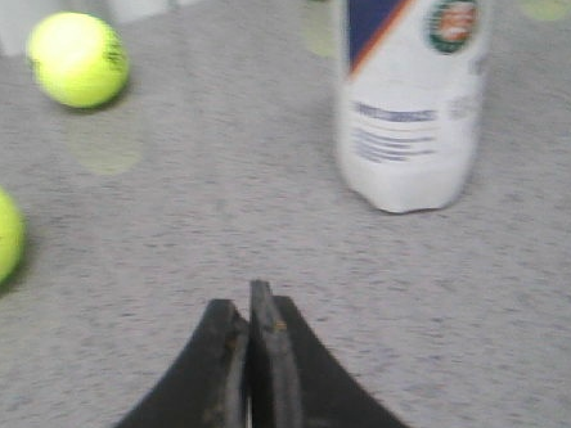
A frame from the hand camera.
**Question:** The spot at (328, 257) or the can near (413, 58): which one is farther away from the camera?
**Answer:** The spot at (328, 257) is more distant.

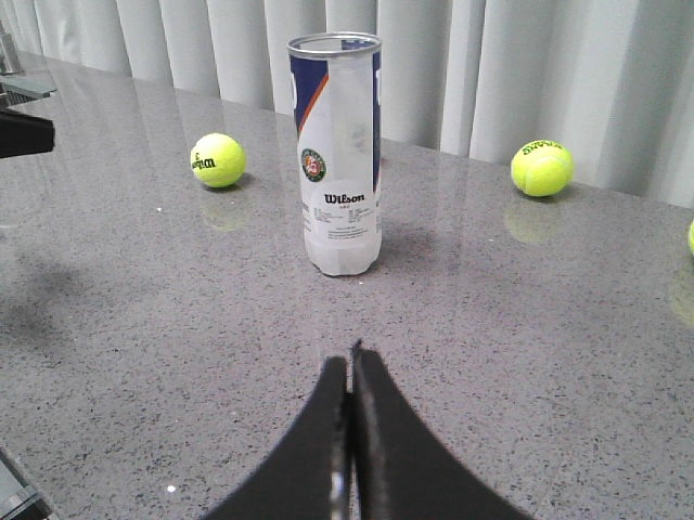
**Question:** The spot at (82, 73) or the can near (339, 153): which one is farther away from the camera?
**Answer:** The spot at (82, 73) is more distant.

